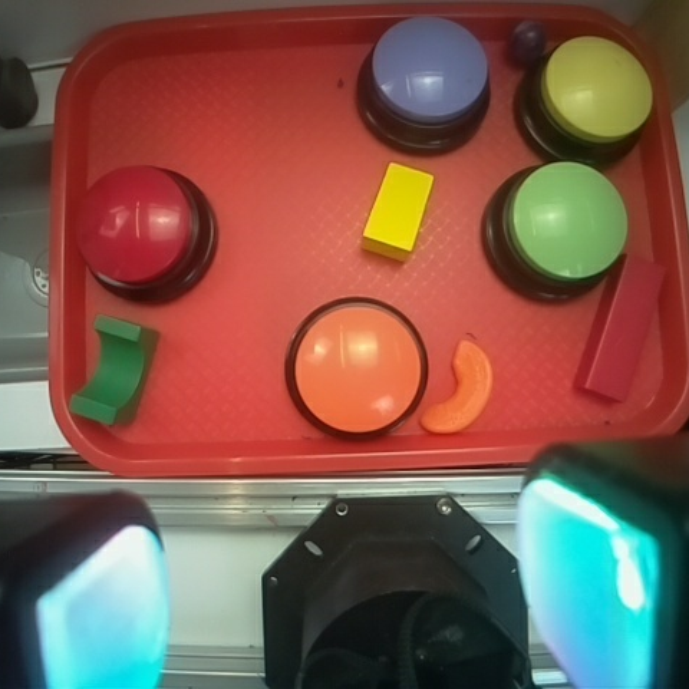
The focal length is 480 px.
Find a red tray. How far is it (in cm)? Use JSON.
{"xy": [198, 128], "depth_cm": 31.0}
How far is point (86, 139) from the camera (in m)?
0.309
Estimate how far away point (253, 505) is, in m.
0.289
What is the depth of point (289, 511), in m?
0.289
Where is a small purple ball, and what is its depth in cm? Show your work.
Location: (530, 42)
Endpoints: (510, 43), (546, 43)
Size in the image = 546 - 510 = 36 px
Real size: about 2.3 cm
Depth = focal length * real size / size in the image = 480 * 2.3 / 36 = 30.7 cm
